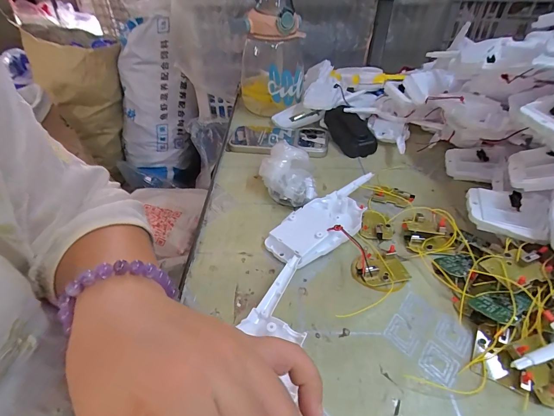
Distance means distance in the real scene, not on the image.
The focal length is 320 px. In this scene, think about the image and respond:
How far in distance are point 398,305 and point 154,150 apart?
1377mm

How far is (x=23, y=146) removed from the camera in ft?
0.699

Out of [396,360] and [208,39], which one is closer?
[396,360]

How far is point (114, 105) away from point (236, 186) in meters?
1.229

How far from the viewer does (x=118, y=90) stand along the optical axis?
4.557ft

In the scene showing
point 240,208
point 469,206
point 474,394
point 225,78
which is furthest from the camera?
point 225,78

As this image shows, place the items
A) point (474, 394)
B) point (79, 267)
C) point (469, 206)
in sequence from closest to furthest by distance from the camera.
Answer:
point (474, 394) → point (79, 267) → point (469, 206)

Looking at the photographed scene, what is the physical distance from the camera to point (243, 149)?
0.476m

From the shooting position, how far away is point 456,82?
474 millimetres

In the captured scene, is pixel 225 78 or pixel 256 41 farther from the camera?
pixel 225 78

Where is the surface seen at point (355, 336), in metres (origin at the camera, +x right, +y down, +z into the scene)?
(0.062, 0.101, 0.252)

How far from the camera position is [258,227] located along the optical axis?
1.142 feet

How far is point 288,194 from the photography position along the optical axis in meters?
0.364

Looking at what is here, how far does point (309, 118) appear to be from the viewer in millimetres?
532

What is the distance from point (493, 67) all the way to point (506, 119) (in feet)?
0.229

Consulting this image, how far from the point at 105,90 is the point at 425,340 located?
1.499 meters

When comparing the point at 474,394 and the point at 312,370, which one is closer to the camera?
the point at 312,370

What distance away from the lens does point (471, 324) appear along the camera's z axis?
0.258 m

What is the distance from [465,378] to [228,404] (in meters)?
0.191

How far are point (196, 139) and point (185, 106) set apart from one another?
32.3 centimetres

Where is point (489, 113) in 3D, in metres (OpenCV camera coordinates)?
(0.254, -0.113, 0.385)

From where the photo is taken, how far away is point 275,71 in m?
0.556

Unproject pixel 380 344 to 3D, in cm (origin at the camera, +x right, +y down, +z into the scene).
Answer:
(8.0, 10.5, 24.7)
